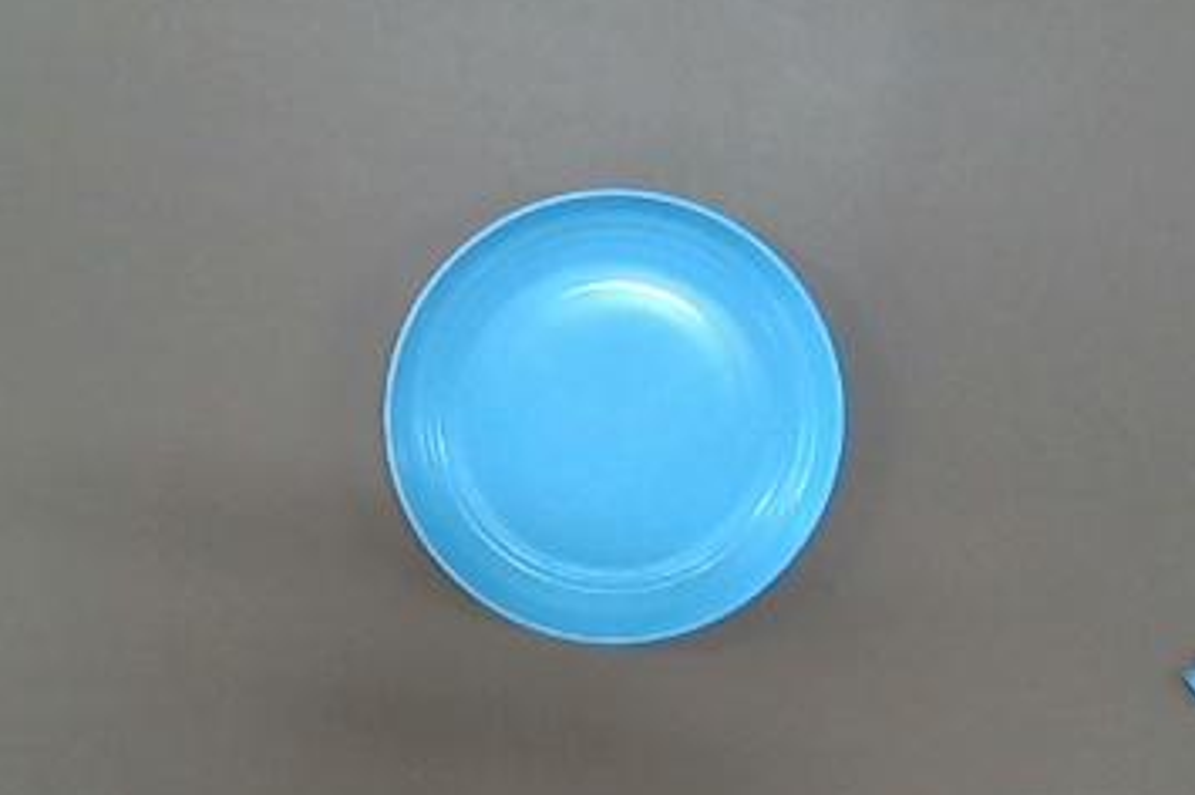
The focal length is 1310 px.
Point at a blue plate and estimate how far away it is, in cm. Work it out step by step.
Position in the image: (614, 416)
Edge pixels: (452, 254), (776, 578)
Size in pixels = √((776 − 452)² + (578 − 254)²) = 458 px
True size ≈ 19.8 cm
Depth = focal length × true size / size in pixels = 1310 × 19.8 / 458 = 56.6 cm
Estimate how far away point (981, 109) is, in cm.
56.2
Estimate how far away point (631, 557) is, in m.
0.588
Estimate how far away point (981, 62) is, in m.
0.558
